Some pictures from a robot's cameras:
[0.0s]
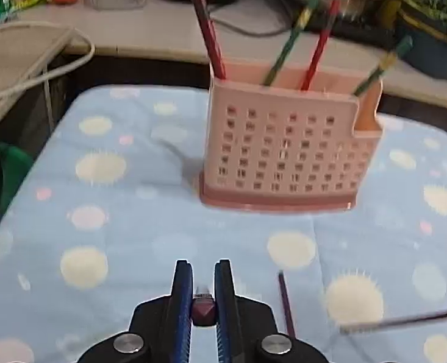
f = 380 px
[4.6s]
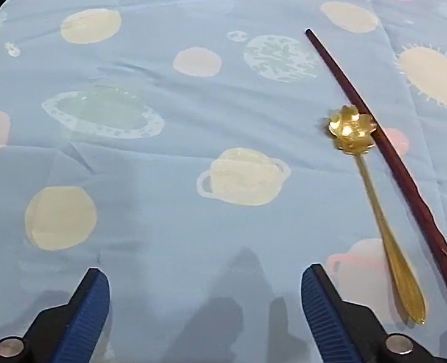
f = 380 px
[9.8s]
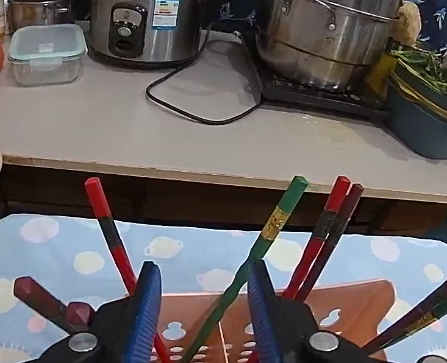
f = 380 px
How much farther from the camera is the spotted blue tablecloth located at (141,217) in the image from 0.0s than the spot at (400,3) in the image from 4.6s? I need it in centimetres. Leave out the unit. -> 8.4
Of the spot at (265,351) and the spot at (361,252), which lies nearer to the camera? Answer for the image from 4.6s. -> spot at (265,351)
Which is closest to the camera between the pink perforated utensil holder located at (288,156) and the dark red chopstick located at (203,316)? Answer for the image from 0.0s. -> dark red chopstick
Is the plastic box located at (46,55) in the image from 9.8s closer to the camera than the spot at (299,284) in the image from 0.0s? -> no
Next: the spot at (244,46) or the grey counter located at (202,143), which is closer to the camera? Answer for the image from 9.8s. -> grey counter located at (202,143)
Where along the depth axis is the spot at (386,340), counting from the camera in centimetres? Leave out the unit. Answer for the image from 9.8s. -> 17.8
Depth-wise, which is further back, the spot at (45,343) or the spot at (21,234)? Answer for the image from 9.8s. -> spot at (21,234)
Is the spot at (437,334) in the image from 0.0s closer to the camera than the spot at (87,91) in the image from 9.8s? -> yes
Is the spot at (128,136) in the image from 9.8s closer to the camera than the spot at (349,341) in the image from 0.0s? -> no
